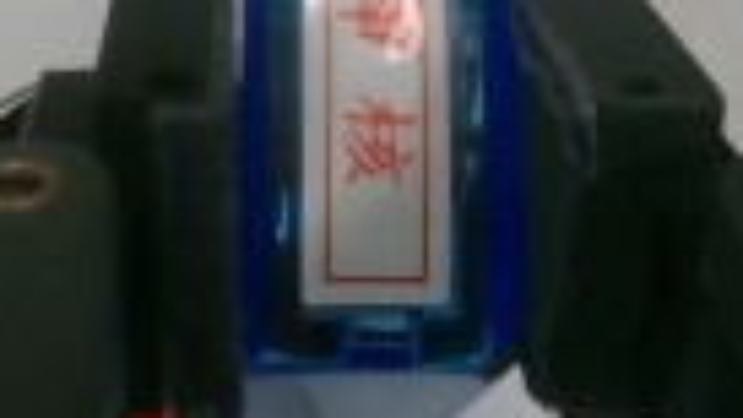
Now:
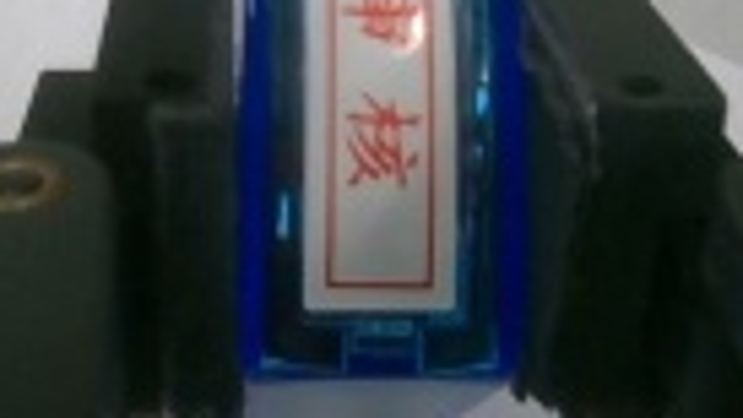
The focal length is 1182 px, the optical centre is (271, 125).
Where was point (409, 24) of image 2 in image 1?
moved
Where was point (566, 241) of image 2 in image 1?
on the gripper
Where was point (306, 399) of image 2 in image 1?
on the gripper
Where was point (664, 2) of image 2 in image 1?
out of view
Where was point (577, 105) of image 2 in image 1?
on the gripper
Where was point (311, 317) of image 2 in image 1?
on the gripper
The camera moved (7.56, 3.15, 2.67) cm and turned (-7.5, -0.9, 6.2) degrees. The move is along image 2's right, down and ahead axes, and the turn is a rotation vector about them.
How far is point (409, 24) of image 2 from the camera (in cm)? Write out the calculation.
Same point in image 1: it moved, so can't triangulate
Estimated depth: about 7.9 cm
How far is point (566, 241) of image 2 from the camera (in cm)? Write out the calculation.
Same point in image 1: it moves with the camera, so can't triangulate
Estimated depth: about 8.2 cm
